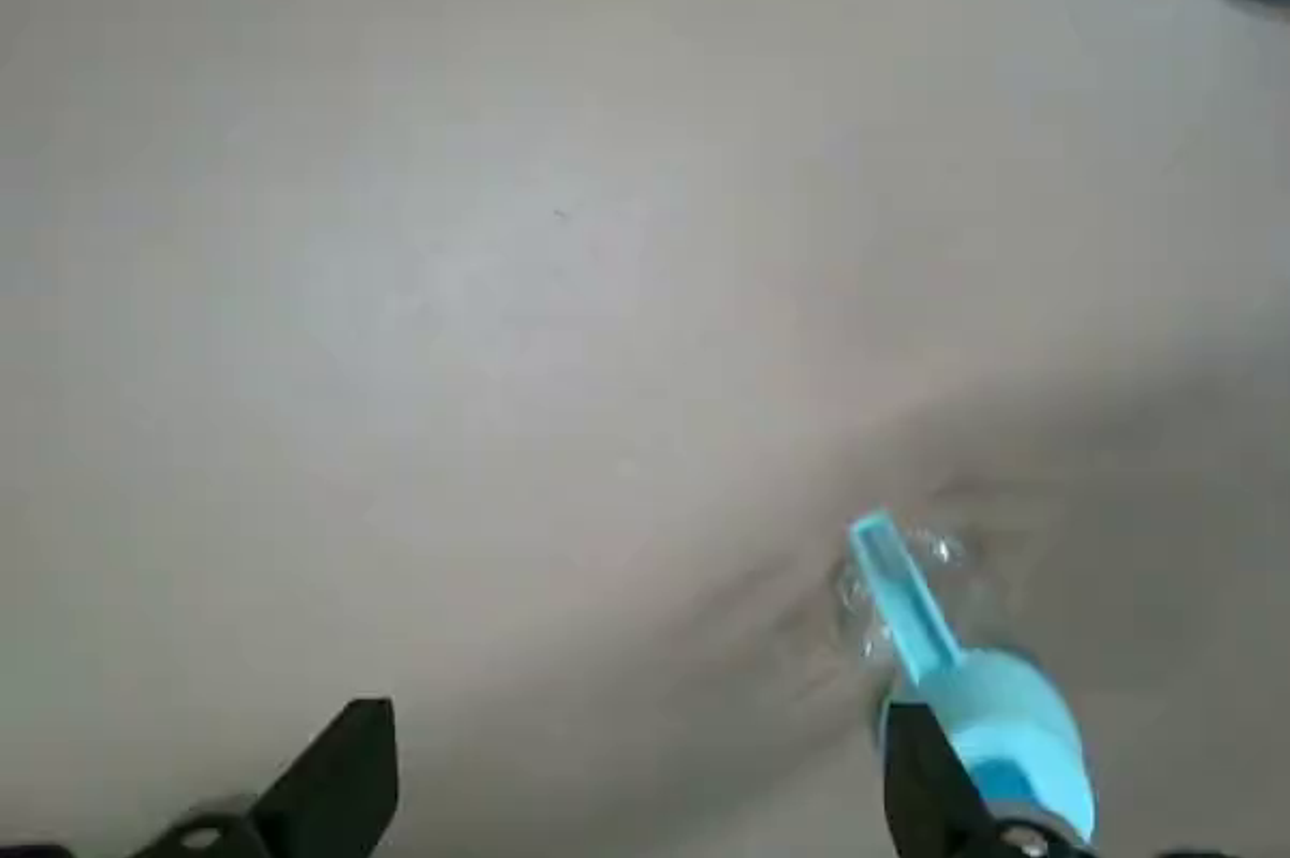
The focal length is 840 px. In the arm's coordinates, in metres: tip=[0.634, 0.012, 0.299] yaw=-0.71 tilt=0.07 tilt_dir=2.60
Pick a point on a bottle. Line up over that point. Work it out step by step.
Bottle: pixel (924, 616)
Where the gripper would land: (724, 462)
Error right in the image ≈ 0.079 m
Error up in the image ≈ -0.031 m
Image right, in the arm's axes = (cos(yaw), sin(yaw)) = (cos(-0.71), sin(-0.71)) = (0.758, -0.652)
Image up, in the arm's axes = (-sin(yaw), cos(yaw)) = (0.652, 0.758)
Move = error right × image right + error up × image up = 0.079 × (0.758, -0.652) + (-0.031) × (0.652, 0.758) = (0.040, -0.075) m
Goal = tip + move = (0.634, 0.012) + (0.040, -0.075) = (0.674, -0.063) m
Distance to move = √(0.040² + (-0.075)²) = 0.085 m
Lined up already (within 0.02 m)? 0.085 ≥ 0.02, so no
